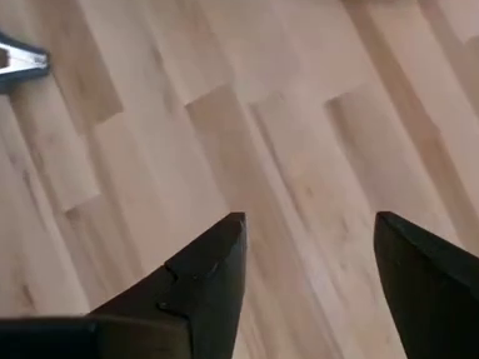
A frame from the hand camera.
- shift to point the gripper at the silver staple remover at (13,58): Left: 21.2 cm / up: 2.0 cm
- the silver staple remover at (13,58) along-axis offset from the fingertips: 21.6 cm
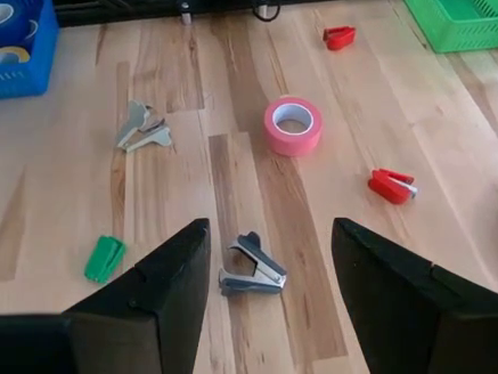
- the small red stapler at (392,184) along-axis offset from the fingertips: 22.9 cm
